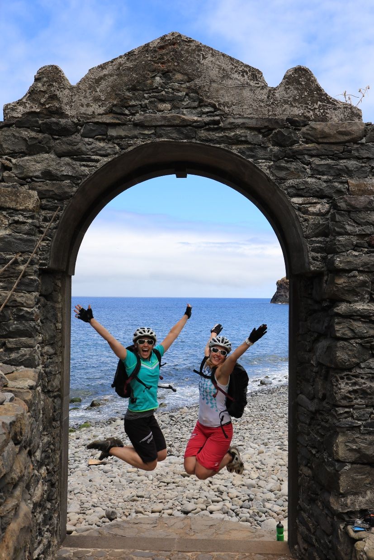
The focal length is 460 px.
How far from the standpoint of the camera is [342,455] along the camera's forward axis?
12.3ft

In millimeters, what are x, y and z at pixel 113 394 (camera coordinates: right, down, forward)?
(-2886, 4534, 18156)

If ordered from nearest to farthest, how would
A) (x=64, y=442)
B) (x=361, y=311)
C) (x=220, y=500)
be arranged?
(x=361, y=311) < (x=64, y=442) < (x=220, y=500)

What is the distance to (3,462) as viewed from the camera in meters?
2.60

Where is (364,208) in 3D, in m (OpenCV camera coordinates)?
(1.52, -0.61, 3.95)

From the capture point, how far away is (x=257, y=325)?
62656 millimetres

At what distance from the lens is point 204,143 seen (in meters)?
4.24

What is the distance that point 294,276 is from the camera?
465 cm

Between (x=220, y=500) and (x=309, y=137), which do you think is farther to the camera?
(x=220, y=500)

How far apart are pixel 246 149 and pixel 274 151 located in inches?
10.4

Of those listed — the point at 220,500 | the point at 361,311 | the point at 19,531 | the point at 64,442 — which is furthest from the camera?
the point at 220,500

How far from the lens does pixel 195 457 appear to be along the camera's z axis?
479 centimetres

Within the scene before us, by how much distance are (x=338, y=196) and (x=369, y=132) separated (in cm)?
66

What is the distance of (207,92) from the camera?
4.28m

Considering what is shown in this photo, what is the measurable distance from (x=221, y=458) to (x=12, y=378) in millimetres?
2262

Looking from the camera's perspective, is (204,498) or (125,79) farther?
(204,498)

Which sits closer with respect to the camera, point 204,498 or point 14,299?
point 14,299

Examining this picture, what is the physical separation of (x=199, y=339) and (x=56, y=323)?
40.3m

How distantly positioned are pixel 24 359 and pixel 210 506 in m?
4.00

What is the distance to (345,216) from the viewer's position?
13.1 feet

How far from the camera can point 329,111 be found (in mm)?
4309

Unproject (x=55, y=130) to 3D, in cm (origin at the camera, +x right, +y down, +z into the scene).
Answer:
(-121, -138, 425)

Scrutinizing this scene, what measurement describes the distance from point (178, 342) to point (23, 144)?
37243 mm
